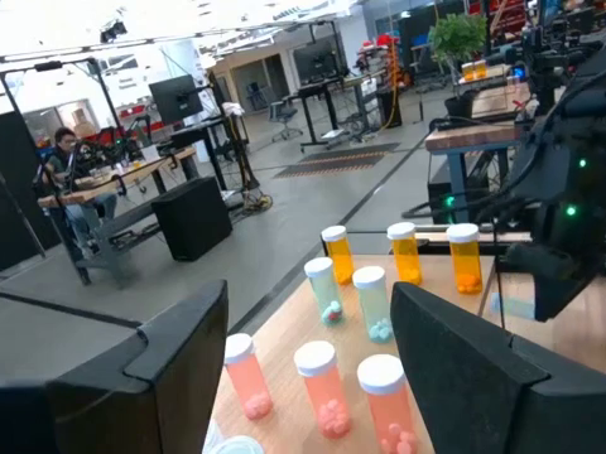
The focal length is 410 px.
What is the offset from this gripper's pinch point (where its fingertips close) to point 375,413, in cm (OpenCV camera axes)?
(3.8, 8.9, 13.0)

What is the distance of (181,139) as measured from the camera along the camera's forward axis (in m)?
4.048

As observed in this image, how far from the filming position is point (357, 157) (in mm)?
5133

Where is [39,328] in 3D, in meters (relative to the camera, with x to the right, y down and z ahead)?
(-1.972, 0.761, 2.925)

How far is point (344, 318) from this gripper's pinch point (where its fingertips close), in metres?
0.290

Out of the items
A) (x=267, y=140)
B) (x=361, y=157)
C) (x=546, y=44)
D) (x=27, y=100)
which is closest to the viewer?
(x=546, y=44)

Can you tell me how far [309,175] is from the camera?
16.503 feet

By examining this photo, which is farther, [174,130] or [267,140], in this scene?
[267,140]

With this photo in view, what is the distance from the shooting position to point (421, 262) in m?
0.453

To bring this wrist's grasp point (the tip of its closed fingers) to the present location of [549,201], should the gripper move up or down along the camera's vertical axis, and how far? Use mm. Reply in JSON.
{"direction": "up", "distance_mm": 46}

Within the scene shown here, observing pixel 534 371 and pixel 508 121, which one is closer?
pixel 534 371

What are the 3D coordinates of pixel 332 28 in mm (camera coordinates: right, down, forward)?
(382, -2618, 5410)

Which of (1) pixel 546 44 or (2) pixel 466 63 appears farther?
(2) pixel 466 63

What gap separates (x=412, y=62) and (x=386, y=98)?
0.574 m

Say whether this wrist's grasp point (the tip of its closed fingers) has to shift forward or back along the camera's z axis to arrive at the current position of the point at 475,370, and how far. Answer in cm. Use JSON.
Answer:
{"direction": "back", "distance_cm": 3.7}

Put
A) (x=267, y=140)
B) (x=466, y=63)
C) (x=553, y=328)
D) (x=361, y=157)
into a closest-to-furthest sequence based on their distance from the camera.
(x=553, y=328), (x=466, y=63), (x=361, y=157), (x=267, y=140)

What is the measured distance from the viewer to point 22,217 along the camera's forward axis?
4.392m

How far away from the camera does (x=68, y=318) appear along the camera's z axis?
2.978 meters

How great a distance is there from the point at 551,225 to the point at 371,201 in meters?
3.220

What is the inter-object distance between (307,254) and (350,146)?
3.015 m

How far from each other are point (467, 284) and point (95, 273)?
4.019 m

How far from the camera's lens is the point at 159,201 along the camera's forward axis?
3.335m

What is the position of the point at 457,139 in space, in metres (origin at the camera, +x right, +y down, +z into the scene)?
(0.606, -0.346, 1.644)

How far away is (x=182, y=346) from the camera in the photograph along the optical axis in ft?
0.222

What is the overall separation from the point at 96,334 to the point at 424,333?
298.7 centimetres

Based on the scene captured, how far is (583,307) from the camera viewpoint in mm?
542

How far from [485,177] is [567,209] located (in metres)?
1.866
